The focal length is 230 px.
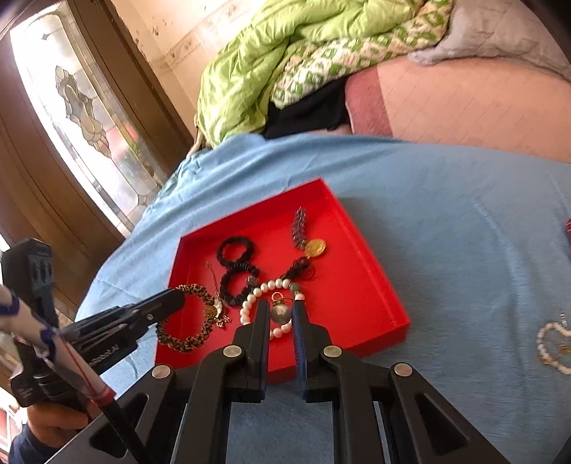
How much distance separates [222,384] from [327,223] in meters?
0.252

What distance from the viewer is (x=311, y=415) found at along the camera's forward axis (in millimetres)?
135

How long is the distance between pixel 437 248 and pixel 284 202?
0.215 meters

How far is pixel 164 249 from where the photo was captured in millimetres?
390

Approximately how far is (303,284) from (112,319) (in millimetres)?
195

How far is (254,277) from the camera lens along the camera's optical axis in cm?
25.6

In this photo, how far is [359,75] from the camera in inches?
16.04

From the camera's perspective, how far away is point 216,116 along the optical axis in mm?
575

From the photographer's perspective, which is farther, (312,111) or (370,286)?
(312,111)

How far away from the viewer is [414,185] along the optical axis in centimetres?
29.0

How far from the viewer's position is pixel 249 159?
1.605 ft

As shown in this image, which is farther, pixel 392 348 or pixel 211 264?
pixel 211 264

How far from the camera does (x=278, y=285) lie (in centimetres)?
23.8

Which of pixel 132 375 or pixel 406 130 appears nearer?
pixel 132 375

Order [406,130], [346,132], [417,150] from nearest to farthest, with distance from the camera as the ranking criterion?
[417,150], [406,130], [346,132]

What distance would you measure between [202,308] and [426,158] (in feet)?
1.363

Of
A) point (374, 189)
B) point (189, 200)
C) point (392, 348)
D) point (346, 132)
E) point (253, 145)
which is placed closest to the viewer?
point (392, 348)

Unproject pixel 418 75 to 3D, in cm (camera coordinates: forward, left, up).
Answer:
(32.6, -26.7, 31.7)

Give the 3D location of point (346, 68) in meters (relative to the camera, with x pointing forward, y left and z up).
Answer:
(0.400, -0.135, 0.360)

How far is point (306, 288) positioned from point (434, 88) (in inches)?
17.63

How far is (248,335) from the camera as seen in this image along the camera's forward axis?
0.087 metres

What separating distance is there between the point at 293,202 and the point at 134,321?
25.9 centimetres

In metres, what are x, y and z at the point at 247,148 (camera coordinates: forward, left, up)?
(0.571, 0.098, 0.220)
